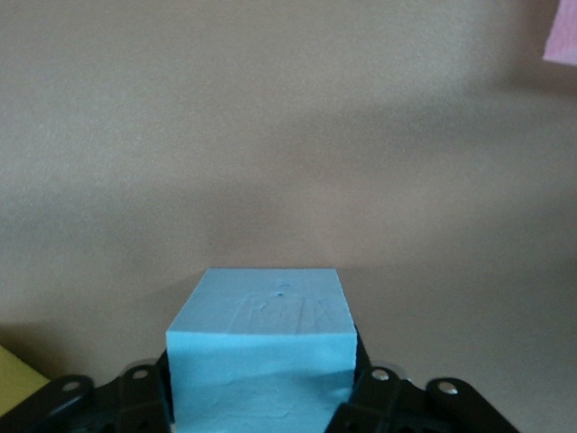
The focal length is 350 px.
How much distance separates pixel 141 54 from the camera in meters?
0.145

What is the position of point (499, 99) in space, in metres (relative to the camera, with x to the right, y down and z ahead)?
(0.089, -0.052, 0.148)

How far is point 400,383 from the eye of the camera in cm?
11.2

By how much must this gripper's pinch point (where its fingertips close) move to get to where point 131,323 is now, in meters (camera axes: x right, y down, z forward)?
(-0.070, -0.011, 0.009)

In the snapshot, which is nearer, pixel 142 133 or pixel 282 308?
pixel 282 308

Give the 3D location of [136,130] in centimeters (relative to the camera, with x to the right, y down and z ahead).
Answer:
(-6.8, -3.9, 15.2)

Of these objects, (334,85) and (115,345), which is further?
(115,345)

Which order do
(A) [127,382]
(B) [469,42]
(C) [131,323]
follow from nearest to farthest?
1. (A) [127,382]
2. (B) [469,42]
3. (C) [131,323]

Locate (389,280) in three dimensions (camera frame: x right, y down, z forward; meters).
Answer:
(0.047, 0.029, 0.168)

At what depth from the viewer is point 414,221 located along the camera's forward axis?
16.1cm

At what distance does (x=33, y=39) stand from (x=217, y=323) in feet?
0.457

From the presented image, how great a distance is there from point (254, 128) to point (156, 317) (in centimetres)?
10.4

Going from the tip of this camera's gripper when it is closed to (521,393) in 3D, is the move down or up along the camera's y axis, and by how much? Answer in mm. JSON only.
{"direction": "down", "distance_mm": 29}

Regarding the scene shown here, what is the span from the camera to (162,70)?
0.146 metres

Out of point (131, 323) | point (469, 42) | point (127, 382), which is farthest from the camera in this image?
point (131, 323)

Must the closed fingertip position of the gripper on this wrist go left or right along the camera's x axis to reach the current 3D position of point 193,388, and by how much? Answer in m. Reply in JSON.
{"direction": "left", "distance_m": 0.022}

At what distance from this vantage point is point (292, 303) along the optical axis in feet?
0.434

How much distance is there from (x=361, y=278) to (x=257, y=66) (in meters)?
0.106

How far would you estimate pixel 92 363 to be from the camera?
179 mm

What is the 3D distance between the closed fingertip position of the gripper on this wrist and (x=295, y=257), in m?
0.046

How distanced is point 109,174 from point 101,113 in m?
0.027

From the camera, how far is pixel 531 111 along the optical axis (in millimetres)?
150

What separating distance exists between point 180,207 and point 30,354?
113 millimetres

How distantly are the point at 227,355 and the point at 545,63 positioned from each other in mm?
171

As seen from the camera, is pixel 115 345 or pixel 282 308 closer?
pixel 282 308

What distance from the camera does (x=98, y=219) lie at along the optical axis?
6.35 inches

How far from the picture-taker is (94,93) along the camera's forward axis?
0.149m
